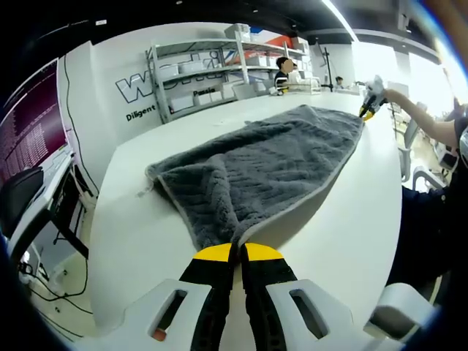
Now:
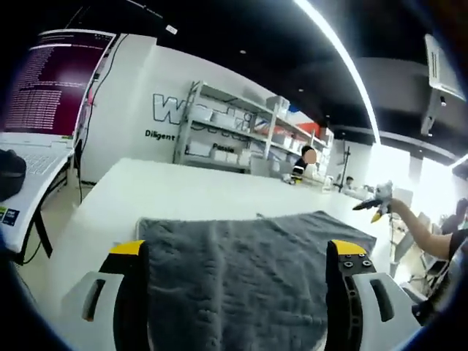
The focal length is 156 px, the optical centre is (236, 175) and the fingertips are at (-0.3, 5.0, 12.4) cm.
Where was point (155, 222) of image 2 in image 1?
[160, 163]
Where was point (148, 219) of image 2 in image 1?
[153, 164]
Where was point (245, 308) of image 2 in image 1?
[244, 175]
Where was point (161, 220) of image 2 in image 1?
[165, 159]
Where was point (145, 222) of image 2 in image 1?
[152, 167]
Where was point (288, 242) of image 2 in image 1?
[278, 129]
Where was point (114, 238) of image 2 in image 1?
[132, 192]
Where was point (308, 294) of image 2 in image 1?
[301, 156]
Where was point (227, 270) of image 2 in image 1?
[227, 157]
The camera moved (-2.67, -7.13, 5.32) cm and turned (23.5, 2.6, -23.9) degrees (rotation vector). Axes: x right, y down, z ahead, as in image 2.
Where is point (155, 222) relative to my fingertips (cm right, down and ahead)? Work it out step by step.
Match in image 1: (160, 163)
Lens distortion: too large to triangulate
Depth by eye ≈ 26.7 cm
Right of the camera ≈ -16.0 cm
Down from the camera ≈ 9.4 cm
From the fingertips = (right, down, depth) − fingertips = (-16.0, 9.4, 26.7) − (-0.3, 5.0, 12.4) = (-15.7, 4.4, 14.3) cm
Between the fingers? no
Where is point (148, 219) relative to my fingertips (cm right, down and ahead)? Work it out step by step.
Match in image 1: (153, 164)
Lens distortion: too large to triangulate
Depth by eye ≈ 26.6 cm
Right of the camera ≈ -17.8 cm
Down from the camera ≈ 8.9 cm
From the fingertips = (right, down, depth) − fingertips = (-17.8, 8.9, 26.6) − (-0.3, 5.0, 12.4) = (-17.5, 3.9, 14.2) cm
Between the fingers? no
